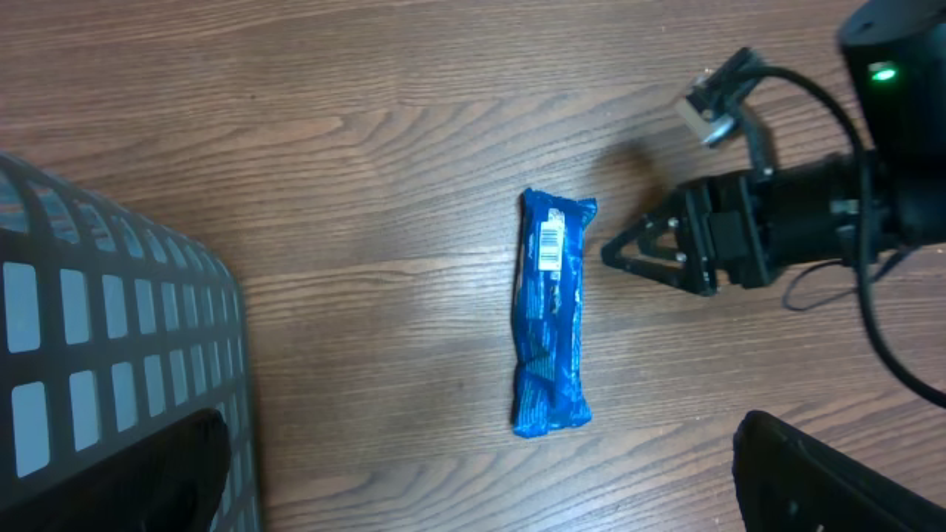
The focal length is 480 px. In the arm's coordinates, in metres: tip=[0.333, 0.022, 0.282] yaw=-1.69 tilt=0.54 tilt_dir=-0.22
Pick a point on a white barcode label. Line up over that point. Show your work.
White barcode label: at (547, 244)
Spot straight below the gripper: (451, 339)
Gap right in the picture ~ 0.073 m
Gap up in the picture ~ 0.074 m
Picture right, in the arm's axes = (cos(yaw), sin(yaw)) = (cos(-1.69), sin(-1.69)) = (-0.119, -0.993)
Picture up, in the arm's axes = (-sin(yaw), cos(yaw)) = (0.993, -0.119)
Move = gap right * picture right + gap up * picture up = 0.073 * (-0.119, -0.993) + 0.074 * (0.993, -0.119) = (0.065, -0.081) m
Goal = tip + move = (0.333, 0.022) + (0.065, -0.081) = (0.398, -0.059) m
Length of the move = sqrt(0.065**2 + (-0.081)**2) = 0.104 m
Lined up before moving (within 0.02 m)? 0.104 >= 0.02, so no
